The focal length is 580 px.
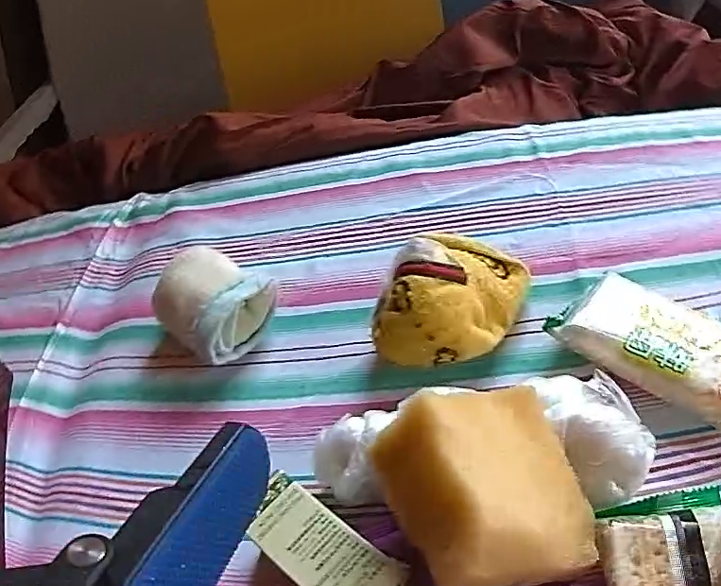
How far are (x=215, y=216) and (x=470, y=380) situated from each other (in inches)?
9.71

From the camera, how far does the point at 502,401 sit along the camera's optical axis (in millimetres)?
186

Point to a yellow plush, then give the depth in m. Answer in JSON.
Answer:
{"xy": [446, 309], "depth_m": 0.255}

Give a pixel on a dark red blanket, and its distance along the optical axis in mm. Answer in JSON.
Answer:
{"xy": [474, 87], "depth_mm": 496}

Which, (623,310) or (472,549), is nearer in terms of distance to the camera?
(472,549)

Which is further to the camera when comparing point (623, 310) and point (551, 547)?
point (623, 310)

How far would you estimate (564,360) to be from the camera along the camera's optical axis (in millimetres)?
260

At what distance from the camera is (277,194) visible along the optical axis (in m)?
0.427

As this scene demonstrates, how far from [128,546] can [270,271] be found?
0.967 ft

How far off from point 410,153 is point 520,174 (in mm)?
88

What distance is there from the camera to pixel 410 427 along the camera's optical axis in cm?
18.4

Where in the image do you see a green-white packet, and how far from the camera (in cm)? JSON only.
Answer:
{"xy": [663, 352], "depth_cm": 22.4}

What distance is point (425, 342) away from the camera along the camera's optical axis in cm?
25.8

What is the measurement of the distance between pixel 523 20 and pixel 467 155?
21.4 cm

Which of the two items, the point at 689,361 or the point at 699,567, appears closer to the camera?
the point at 699,567

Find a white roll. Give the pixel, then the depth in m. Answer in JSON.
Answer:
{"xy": [214, 304], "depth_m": 0.303}

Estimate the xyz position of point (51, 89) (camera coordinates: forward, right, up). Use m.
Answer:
(1.014, -0.652, 0.383)

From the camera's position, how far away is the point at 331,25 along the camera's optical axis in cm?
85.7

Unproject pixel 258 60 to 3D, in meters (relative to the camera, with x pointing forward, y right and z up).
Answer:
(0.913, -0.185, 0.377)

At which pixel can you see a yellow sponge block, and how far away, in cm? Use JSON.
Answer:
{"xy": [484, 489], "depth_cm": 16.6}

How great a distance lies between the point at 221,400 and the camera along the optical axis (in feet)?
1.007

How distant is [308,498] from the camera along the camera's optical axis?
220mm

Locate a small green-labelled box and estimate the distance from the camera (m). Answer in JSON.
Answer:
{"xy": [323, 550], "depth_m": 0.203}
